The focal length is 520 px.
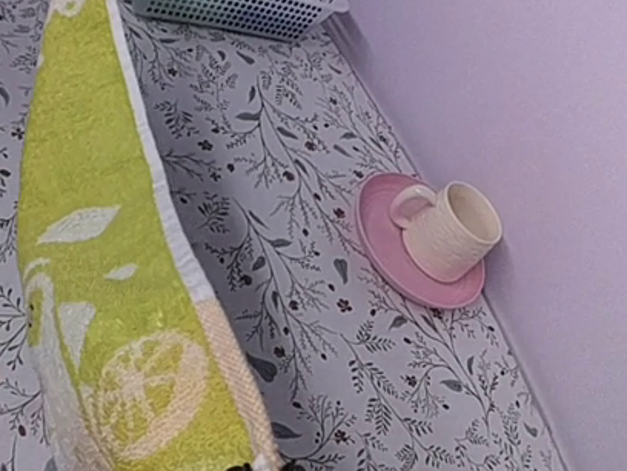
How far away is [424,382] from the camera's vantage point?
539mm

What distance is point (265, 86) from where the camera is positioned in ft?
2.29

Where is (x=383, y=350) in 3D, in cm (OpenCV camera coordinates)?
(7.4, 11.9, 53.6)

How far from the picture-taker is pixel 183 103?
1.973 ft

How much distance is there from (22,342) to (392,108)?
63.9cm

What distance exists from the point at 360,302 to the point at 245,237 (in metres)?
0.14

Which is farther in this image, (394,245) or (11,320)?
(394,245)

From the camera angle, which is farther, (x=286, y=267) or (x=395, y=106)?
(x=395, y=106)

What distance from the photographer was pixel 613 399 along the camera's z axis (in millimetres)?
541

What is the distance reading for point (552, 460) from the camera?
565 mm

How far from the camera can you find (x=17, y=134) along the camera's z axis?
18.04 inches

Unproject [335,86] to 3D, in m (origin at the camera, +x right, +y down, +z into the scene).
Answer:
(0.037, -0.229, 0.789)

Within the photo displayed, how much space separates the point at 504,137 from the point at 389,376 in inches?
13.65

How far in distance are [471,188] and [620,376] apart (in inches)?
11.59

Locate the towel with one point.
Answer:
(112,299)

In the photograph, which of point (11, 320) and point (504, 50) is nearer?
point (11, 320)

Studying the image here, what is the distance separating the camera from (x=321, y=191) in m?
0.63

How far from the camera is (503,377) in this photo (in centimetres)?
60.4
